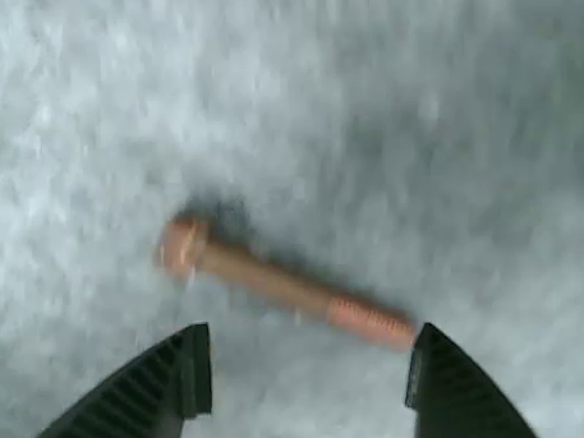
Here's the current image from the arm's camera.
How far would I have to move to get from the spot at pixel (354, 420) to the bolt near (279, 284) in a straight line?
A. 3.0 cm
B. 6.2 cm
B
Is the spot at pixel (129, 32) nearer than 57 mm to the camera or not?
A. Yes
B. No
B
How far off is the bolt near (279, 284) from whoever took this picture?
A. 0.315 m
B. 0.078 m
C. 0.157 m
C
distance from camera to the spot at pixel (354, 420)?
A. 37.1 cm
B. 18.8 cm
B
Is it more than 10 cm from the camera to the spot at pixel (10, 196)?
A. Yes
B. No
A
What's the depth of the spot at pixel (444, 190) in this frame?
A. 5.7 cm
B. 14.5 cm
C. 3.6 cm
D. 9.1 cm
B
